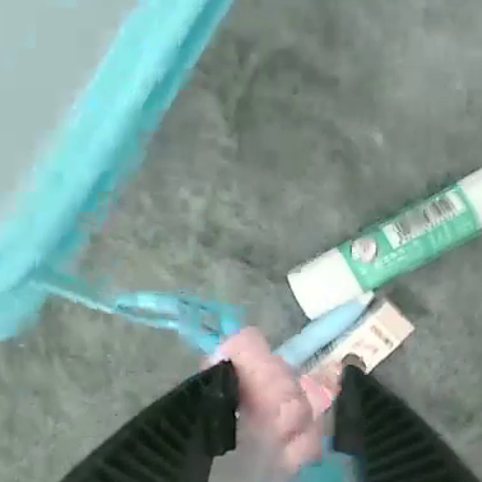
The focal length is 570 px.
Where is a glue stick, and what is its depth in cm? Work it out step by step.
Pixel: (398, 245)
Opposite edges: (389, 218), (414, 267)
Apparent size = √((414 - 389)² + (267 - 218)²) = 55 px
True size ≈ 2.1 cm
Depth = focal length × true size / apparent size = 570 × 2.1 / 55 = 21.8 cm
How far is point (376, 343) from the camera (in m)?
0.221
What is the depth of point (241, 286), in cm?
22.6
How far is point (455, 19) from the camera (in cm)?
20.3
